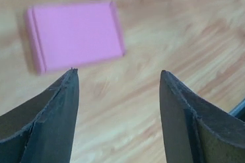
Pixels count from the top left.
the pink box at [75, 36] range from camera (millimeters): 375
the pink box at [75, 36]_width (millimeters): 83
